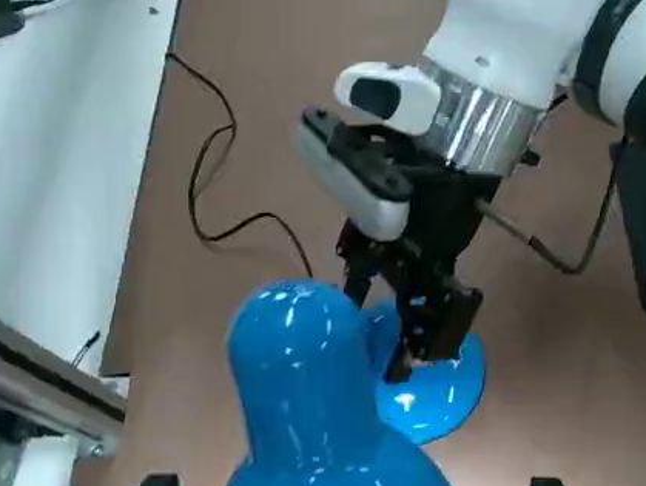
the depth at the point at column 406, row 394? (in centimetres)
About 51.6 centimetres from the camera.
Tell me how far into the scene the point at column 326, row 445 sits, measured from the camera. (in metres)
Maybe 0.216 metres.
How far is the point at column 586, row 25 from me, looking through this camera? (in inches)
That's 13.3 inches.
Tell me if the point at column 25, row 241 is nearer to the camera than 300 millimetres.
No.
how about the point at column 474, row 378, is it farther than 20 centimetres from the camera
Yes.
